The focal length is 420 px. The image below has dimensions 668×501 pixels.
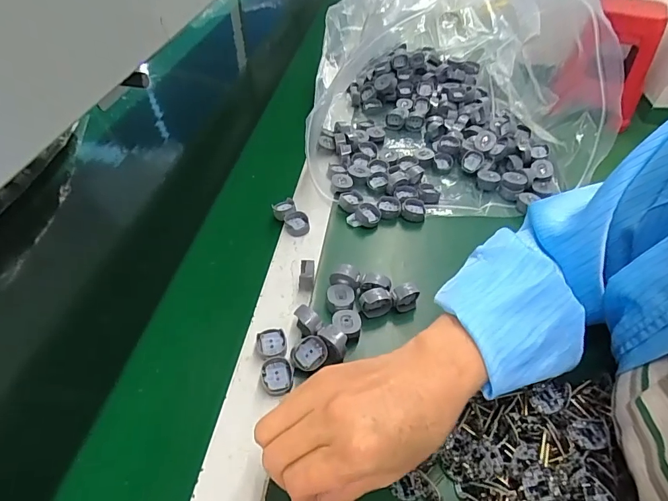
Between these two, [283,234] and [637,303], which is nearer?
[637,303]

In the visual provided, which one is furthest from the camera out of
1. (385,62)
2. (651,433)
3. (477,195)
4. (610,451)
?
(385,62)

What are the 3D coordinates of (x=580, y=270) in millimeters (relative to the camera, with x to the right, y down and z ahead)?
(185, 15, 317)

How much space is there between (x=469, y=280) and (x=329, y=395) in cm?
14.8

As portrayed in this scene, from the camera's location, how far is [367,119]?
0.632m

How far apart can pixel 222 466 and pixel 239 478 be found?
0.016m

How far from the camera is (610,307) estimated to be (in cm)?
30.1

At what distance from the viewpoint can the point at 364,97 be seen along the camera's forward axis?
66.2cm

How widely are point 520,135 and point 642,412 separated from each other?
426 mm

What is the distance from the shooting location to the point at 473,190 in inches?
20.84

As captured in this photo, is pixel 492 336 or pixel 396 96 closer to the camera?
pixel 492 336

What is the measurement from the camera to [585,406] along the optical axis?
1.094ft

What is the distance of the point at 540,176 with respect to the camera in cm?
52.6

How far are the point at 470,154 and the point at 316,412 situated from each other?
417mm

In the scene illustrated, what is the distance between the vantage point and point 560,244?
0.323 metres

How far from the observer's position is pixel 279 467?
0.800 ft

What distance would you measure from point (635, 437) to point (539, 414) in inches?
2.36

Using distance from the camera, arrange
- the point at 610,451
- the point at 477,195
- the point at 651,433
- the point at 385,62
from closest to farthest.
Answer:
the point at 651,433 < the point at 610,451 < the point at 477,195 < the point at 385,62

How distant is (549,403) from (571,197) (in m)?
0.175

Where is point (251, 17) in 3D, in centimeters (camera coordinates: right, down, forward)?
(-28.0, -79.1, 142.8)

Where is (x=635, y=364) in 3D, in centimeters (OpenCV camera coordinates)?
(20.5, 7.7, 28.5)

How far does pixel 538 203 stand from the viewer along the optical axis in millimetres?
386

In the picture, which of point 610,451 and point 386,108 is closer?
point 610,451
